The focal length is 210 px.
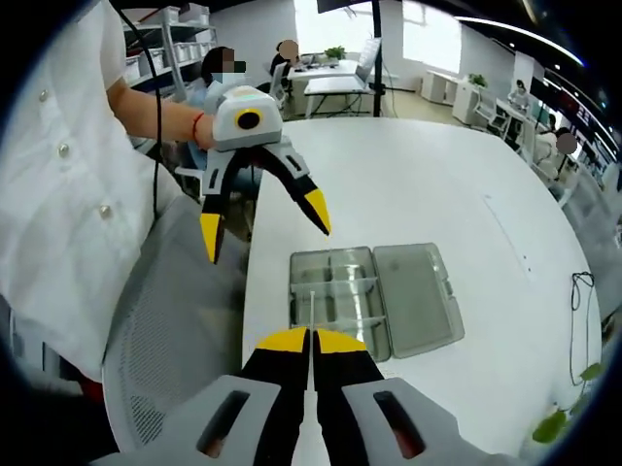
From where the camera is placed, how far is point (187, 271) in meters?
0.25

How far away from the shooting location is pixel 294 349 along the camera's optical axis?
80 mm

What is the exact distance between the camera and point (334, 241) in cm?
35.2

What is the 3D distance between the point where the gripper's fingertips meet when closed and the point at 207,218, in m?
0.14

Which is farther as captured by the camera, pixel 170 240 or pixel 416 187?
pixel 416 187

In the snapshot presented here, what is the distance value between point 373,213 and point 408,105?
3.77m

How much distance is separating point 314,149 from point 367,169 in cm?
16.9

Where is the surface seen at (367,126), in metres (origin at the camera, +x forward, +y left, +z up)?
(0.629, -0.197, 0.390)

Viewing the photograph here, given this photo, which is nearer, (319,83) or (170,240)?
(170,240)

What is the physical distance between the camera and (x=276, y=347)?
81 mm

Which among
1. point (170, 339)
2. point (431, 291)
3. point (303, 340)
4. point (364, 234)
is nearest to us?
point (303, 340)

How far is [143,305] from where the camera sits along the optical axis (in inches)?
7.00

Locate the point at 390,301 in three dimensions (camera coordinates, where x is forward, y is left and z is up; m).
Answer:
(0.253, -0.105, -0.085)

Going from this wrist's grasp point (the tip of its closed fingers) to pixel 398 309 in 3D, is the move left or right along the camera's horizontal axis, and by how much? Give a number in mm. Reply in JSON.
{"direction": "right", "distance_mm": 112}

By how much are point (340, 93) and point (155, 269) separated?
0.82m

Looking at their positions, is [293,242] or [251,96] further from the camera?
[293,242]

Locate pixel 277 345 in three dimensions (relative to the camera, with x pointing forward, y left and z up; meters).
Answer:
(0.082, 0.015, -0.048)

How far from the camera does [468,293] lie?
26.3 cm

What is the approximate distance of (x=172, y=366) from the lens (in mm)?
167

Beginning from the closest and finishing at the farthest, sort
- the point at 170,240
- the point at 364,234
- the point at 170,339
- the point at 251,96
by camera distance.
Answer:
the point at 251,96 < the point at 170,339 < the point at 170,240 < the point at 364,234

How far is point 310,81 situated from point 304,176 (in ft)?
3.03

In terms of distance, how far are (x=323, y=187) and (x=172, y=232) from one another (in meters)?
0.31

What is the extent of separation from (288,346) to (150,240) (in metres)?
0.23

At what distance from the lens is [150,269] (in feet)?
0.64

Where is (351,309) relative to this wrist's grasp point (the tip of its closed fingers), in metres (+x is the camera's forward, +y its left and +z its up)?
(0.151, -0.052, -0.040)

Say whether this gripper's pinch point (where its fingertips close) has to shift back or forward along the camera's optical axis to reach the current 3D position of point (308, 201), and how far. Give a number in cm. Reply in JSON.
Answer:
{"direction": "forward", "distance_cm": 8.4}

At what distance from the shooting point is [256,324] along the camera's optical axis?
27.4 centimetres
